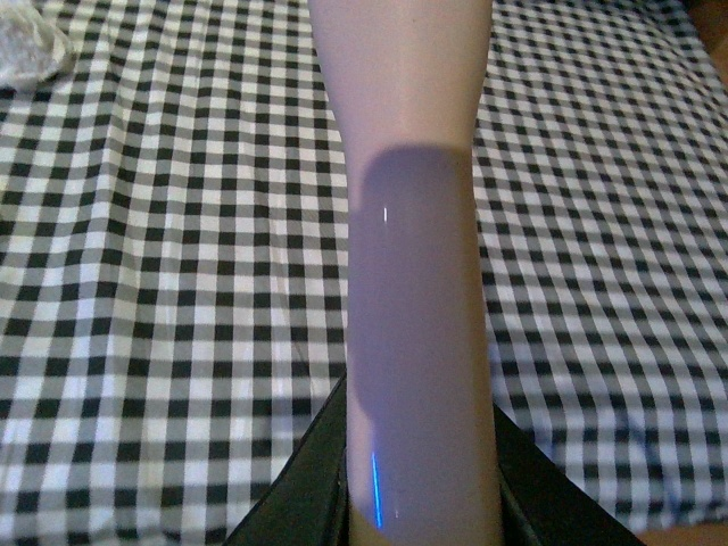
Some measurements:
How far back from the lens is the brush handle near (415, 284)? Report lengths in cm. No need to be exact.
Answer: 7 cm
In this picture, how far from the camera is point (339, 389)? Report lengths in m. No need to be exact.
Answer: 0.09 m
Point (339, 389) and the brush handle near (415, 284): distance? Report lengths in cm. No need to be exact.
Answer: 3 cm
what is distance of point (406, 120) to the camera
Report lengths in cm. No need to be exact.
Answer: 8 cm
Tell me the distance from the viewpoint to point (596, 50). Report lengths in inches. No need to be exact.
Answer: 19 in
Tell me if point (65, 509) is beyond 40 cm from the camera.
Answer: no
